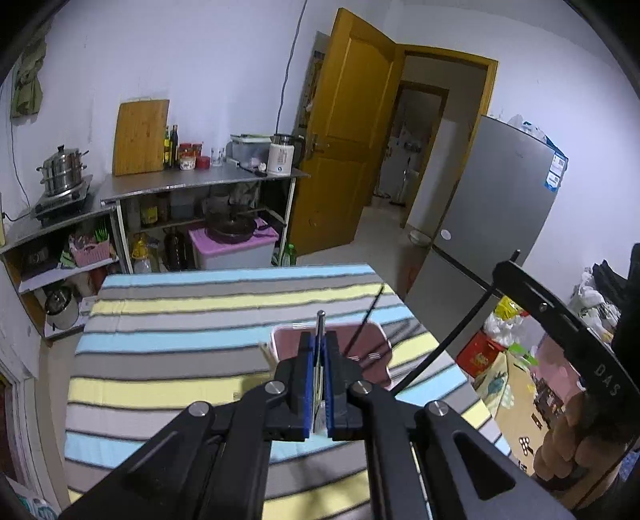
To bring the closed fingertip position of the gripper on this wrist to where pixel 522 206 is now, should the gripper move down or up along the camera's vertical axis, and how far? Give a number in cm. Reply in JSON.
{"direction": "up", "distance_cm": 34.4}

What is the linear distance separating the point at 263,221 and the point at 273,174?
44.2cm

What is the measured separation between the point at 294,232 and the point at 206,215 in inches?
25.53

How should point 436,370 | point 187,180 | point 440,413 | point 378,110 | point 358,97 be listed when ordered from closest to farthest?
1. point 440,413
2. point 436,370
3. point 187,180
4. point 358,97
5. point 378,110

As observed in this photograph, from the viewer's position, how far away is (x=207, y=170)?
3.968ft

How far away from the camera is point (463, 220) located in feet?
3.412

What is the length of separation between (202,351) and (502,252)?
4.026 feet

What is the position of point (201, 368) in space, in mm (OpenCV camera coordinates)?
(-186, 151, 349)

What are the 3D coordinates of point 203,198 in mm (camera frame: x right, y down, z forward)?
(-736, -498, 1429)

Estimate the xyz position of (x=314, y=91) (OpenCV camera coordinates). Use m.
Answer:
(-0.015, -1.198, 1.275)

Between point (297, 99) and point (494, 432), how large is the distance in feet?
6.721

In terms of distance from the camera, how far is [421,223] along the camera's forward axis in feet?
9.636

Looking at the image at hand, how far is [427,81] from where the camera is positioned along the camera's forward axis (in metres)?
2.130

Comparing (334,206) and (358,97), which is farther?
(334,206)

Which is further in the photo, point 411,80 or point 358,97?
point 411,80

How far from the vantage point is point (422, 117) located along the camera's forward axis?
109.90 inches

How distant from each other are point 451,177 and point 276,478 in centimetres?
308.1

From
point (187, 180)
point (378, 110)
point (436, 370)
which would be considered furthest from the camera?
point (378, 110)

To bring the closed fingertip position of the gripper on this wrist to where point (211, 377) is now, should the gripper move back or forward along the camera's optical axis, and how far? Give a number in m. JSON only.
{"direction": "forward", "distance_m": 0.211}

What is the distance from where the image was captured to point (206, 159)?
1.264m

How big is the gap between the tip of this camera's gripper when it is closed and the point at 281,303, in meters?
0.403

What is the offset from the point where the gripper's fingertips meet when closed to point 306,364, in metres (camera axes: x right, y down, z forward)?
(-0.004, 0.000, -0.038)

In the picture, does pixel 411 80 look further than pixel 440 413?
Yes

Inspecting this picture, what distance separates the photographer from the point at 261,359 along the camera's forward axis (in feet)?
1.297

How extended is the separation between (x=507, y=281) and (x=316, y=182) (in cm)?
167.1

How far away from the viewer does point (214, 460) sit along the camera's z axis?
0.171 feet

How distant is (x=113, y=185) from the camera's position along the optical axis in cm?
85.0
